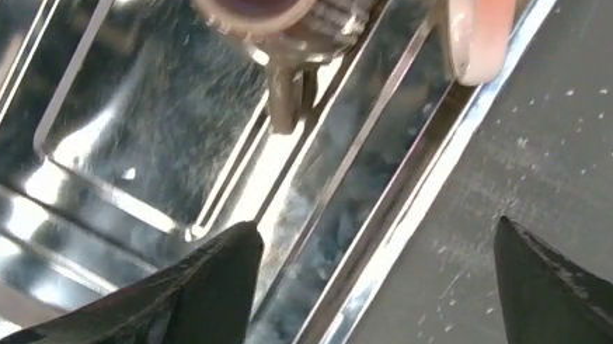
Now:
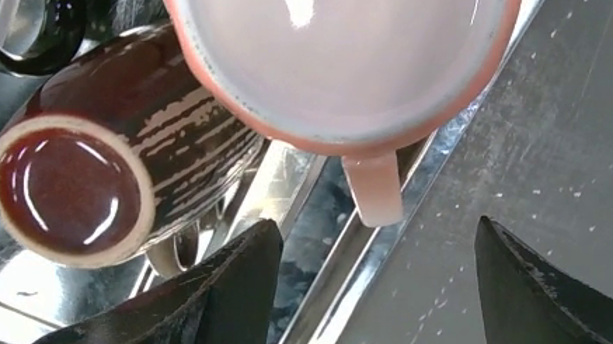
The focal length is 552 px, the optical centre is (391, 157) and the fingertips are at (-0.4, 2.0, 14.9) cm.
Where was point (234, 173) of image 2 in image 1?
[350, 29]
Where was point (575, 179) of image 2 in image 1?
out of view
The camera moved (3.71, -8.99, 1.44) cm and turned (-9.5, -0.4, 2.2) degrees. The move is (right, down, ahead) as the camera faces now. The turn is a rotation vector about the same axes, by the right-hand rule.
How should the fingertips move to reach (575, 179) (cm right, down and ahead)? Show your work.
In image 1: out of view, so can't triangulate
Depth ≈ 22.8 cm
Right of the camera = (x - centre x) * depth / focal length = (575 - 391) * 22.8 / 552 = 7.6 cm
Down from the camera = (y - centre y) * depth / focal length = (179 - 157) * 22.8 / 552 = 0.9 cm
From the fingertips = (right, down, depth) - fingertips = (7.6, 0.9, 22.8) - (-0.4, 2.0, 14.9) = (8.0, -1.1, 7.9) cm
Is that point where the fingertips would close? no
